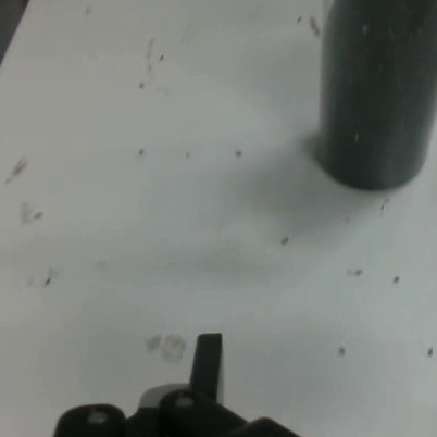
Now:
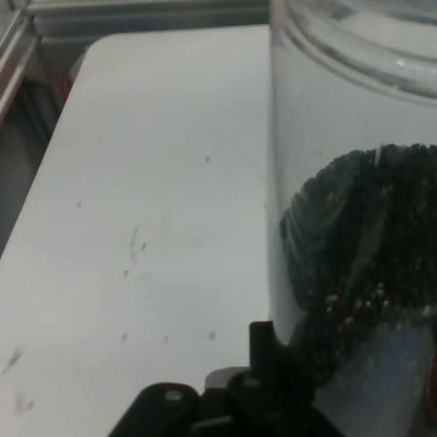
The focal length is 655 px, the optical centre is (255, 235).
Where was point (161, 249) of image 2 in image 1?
[180, 63]
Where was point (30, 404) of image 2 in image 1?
[38, 214]
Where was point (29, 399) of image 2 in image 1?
[36, 210]
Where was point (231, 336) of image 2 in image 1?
[258, 154]
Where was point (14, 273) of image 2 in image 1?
[16, 81]
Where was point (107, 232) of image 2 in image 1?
[118, 43]
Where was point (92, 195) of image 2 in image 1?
[101, 4]
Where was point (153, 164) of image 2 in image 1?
out of view
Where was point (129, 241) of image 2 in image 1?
[144, 54]
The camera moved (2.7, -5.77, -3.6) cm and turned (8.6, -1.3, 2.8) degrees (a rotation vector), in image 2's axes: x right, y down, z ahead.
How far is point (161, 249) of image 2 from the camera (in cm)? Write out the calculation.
Match in image 1: (180, 63)
Lens distortion: small
Without the rotation = (180, 63) rotated by (-8.6, 1.3, -2.8) degrees = (191, 168)
Shift in y = 168 - 249 = -81 px
Pixels from centre = 168 - 235 = -67 px
Depth = (focal length * move down - pixels from centre * move ahead) / shift = (655 * (-5.77) - (-67) * (-3.6)) / (-81) = (-3779.35 - 241.2) / (-81) = -4020.55 / (-81) = 49.6 cm
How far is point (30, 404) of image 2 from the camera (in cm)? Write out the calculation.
Match in image 1: (38, 214)
Lens distortion: small
Without the rotation = (38, 214) rotated by (-8.6, 1.3, -2.8) degrees = (54, 323)
Shift in y = 323 - 404 = -81 px
Pixels from centre = 323 - 235 = 88 px
Depth = (focal length * move down - pixels from centre * move ahead) / shift = (655 * (-5.77) - 88 * (-3.6)) / (-81) = (-3779.35 - (-316.8)) / (-81) = -3462.55 / (-81) = 42.7 cm
